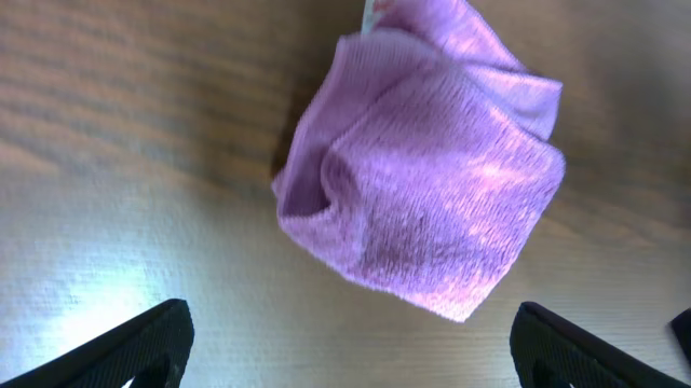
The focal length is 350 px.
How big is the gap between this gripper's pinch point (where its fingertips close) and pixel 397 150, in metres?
0.10

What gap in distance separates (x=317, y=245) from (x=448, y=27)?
0.14 metres

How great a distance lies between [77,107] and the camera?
159 millimetres

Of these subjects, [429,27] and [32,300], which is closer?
[32,300]

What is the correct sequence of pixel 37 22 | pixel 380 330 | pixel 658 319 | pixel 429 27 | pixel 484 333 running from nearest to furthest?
pixel 37 22 → pixel 429 27 → pixel 380 330 → pixel 484 333 → pixel 658 319

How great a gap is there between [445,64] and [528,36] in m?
0.12

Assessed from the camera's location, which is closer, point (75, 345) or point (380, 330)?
point (75, 345)

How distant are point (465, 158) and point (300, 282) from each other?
0.12 meters

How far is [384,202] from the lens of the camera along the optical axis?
7.31 inches

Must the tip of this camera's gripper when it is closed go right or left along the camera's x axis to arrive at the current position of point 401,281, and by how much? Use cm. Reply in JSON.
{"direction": "right", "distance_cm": 2.9}

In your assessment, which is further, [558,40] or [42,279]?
[558,40]

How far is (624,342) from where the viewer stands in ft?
1.04

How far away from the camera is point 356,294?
217mm

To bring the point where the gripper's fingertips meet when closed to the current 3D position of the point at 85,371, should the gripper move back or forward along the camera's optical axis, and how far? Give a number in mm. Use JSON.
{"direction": "back", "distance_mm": 36}

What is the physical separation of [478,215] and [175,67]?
18.1 cm

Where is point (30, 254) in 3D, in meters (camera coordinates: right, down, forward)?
(-0.144, 0.027, 0.157)

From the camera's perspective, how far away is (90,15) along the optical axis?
0.16 m

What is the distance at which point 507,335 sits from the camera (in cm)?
26.5

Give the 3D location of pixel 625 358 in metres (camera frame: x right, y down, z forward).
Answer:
(0.051, 0.030, 0.064)

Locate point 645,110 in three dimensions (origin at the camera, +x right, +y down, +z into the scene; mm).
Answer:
(256, -73, 299)

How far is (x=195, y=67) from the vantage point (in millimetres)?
175

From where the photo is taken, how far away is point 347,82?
16.2cm

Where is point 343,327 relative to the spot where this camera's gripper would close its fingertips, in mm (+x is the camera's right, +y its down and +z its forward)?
(-2, 48, 121)

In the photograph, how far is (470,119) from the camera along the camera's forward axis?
177mm

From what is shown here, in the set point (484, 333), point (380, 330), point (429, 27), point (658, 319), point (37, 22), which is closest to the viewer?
point (37, 22)

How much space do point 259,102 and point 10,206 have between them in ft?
0.40

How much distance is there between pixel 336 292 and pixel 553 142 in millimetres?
198
